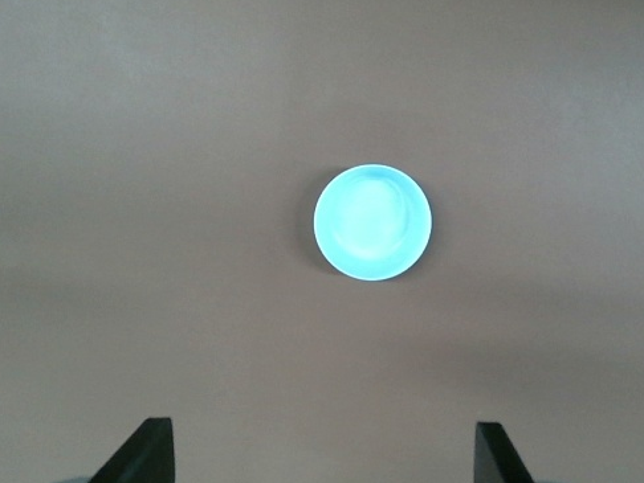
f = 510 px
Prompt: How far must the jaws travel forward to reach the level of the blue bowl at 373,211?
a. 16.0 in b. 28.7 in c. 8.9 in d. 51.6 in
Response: a. 16.0 in

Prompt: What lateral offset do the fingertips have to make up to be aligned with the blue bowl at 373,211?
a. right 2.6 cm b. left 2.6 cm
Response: a. right 2.6 cm

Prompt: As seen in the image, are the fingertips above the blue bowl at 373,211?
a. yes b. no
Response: b. no

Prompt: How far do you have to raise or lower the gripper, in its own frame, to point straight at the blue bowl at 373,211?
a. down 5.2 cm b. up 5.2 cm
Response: b. up 5.2 cm

